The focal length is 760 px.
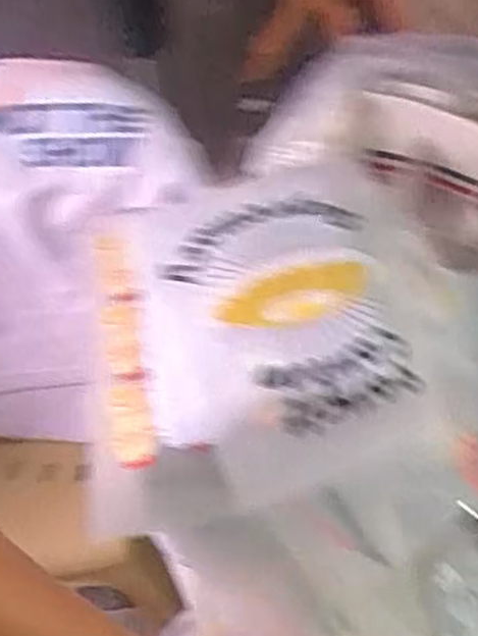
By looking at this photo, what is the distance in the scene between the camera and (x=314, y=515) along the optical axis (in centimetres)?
52.4

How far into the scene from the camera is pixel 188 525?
548mm

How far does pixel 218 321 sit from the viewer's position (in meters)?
0.628

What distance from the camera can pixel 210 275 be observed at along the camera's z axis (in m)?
0.671

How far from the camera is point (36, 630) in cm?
45.9

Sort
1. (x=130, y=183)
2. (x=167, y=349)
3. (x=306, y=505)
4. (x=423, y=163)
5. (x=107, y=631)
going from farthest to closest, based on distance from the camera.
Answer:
1. (x=130, y=183)
2. (x=423, y=163)
3. (x=167, y=349)
4. (x=306, y=505)
5. (x=107, y=631)

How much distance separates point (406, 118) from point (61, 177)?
44.2cm

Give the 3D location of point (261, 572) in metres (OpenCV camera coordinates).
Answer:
(0.017, 0.192, 0.554)

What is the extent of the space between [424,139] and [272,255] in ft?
0.939

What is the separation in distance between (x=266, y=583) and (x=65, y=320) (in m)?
0.632

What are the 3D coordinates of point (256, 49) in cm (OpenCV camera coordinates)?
(5.5, -78.2, 241.4)

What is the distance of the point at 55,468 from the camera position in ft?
3.670

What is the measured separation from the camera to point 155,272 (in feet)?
2.236

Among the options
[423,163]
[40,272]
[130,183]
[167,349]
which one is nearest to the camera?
[167,349]

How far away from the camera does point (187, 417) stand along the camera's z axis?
59.0 cm

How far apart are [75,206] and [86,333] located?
179 mm

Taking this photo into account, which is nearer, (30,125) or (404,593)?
(404,593)

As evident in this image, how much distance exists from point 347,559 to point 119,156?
0.615 meters

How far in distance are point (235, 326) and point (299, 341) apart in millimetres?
57

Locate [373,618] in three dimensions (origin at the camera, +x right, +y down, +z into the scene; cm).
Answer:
(10.2, 22.7, 54.7)

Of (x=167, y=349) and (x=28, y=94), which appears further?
(x=28, y=94)

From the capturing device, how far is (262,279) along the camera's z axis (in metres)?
0.648

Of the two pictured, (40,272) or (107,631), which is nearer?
(107,631)
